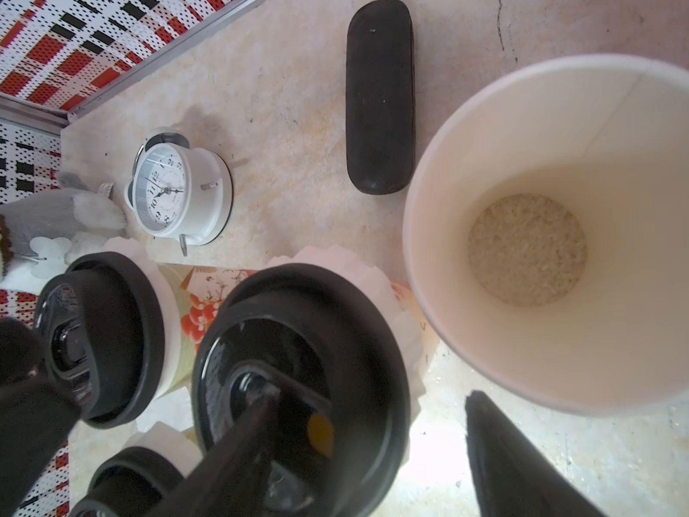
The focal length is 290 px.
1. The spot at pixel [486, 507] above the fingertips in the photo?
no
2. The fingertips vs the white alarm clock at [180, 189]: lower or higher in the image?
lower
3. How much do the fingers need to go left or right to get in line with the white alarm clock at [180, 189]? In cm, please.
left 22.4 centimeters
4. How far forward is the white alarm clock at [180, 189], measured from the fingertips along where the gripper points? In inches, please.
10.7 inches
